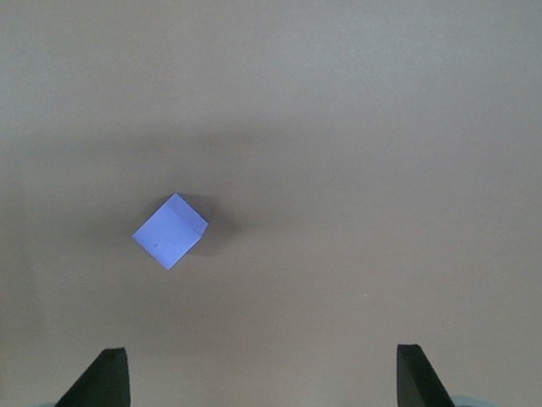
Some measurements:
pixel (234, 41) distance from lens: 21.8 inches
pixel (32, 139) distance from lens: 23.4 inches
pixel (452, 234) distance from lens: 23.9 inches
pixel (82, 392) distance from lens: 4.9 inches
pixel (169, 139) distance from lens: 23.1 inches
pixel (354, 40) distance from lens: 21.6 inches
